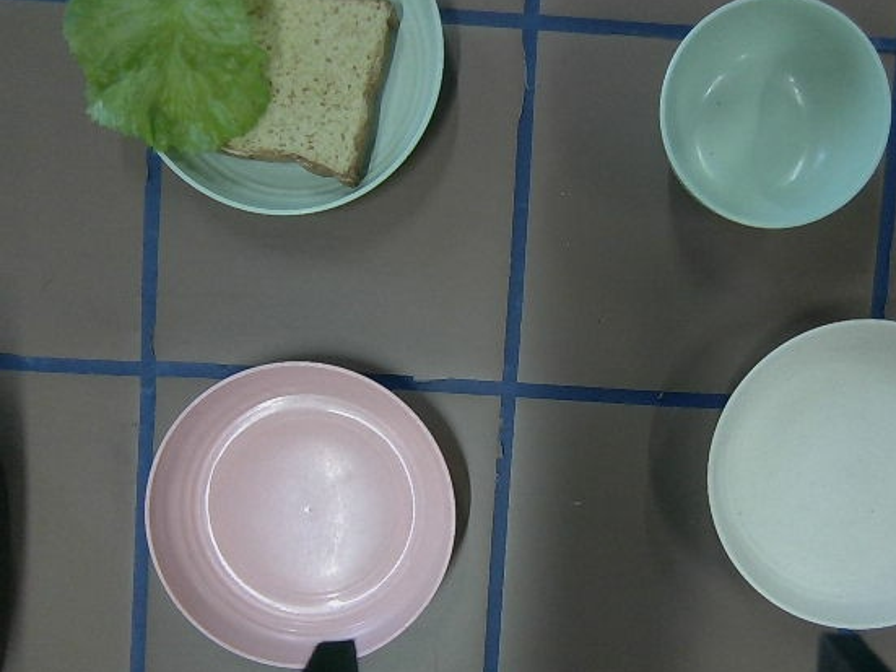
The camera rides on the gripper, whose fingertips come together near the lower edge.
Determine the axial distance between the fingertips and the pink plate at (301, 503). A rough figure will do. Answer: 34 centimeters
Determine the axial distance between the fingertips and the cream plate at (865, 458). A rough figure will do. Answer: 34 centimeters
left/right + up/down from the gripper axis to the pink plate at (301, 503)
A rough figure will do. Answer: Left 17 centimeters; down 6 centimeters
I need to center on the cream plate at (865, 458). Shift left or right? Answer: Right
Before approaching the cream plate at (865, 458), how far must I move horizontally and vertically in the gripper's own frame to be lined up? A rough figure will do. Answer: Right 21 centimeters; down 3 centimeters
